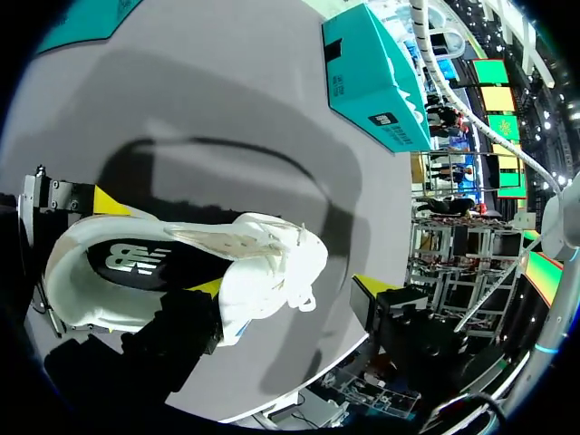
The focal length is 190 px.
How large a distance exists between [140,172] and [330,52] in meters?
0.426

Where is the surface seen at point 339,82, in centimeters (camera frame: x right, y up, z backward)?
(9.2, 24.5, -30.7)

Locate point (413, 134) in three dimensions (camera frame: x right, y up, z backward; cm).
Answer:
(30.6, 18.8, -38.7)

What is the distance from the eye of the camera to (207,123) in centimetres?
19.0

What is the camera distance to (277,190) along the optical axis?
0.259 m

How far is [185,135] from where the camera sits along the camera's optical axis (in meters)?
0.174

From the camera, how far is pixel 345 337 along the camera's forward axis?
1.355 ft

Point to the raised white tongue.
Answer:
(237,237)

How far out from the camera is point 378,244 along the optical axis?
19.04 inches

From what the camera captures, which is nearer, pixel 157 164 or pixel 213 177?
pixel 157 164

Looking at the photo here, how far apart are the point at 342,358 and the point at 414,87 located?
36.06 inches

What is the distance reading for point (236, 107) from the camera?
0.694 feet

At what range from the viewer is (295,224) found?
28.2 cm

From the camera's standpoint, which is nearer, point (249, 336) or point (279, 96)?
point (249, 336)

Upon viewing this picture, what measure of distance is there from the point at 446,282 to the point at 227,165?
2.425 metres

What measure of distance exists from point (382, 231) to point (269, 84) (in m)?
0.465

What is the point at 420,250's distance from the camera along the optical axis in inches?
74.35

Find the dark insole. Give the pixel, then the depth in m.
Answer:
[136, 261], 0.113 m

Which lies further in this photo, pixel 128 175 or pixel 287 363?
pixel 287 363
